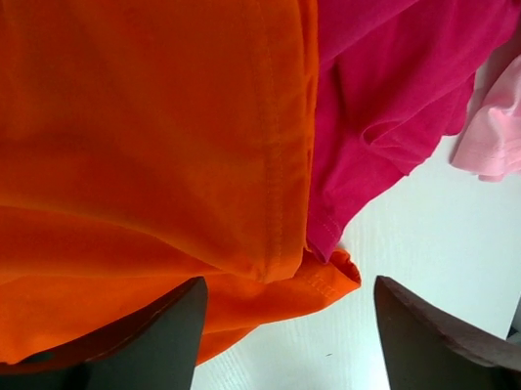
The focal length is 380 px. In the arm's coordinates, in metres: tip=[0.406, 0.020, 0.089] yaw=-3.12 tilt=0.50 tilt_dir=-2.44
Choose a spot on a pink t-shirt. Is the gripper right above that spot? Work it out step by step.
Pink t-shirt: at (401, 61)
Going straight down, the gripper lands at: (255, 232)
Offset right in the image ~ 0.068 m
Offset up in the image ~ 0.072 m
Image right, in the arm's axes = (cos(yaw), sin(yaw)) = (cos(-3.12), sin(-3.12)) = (-1.000, -0.022)
Image up, in the arm's axes = (-sin(yaw), cos(yaw)) = (0.022, -1.000)
Move = offset right * image right + offset up * image up = 0.068 * (-1.000, -0.022) + 0.072 * (0.022, -1.000) = (-0.066, -0.073) m
Target = tip + move = (0.406, 0.020) + (-0.066, -0.073) = (0.340, -0.053) m
Distance to move = sqrt((-0.066)**2 + (-0.073)**2) = 0.098 m
Lined up (within 0.02 m)? 0.098 >= 0.02, so no
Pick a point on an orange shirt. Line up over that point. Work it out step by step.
Orange shirt: at (147, 126)
Going straight down, the gripper lands at: (255, 232)
Offset right in the image ~ -0.039 m
Offset up in the image ~ 0.052 m
Image right, in the arm's axes = (cos(yaw), sin(yaw)) = (cos(-3.12), sin(-3.12)) = (-1.000, -0.022)
Image up, in the arm's axes = (-sin(yaw), cos(yaw)) = (0.022, -1.000)
Move = offset right * image right + offset up * image up = -0.039 * (-1.000, -0.022) + 0.052 * (0.022, -1.000) = (0.040, -0.051) m
Target = tip + move = (0.406, 0.020) + (0.040, -0.051) = (0.446, -0.031) m
Distance to move = sqrt(0.040**2 + (-0.051)**2) = 0.065 m
Lined up to begin with (within 0.02 m)? 0.065 >= 0.02, so no
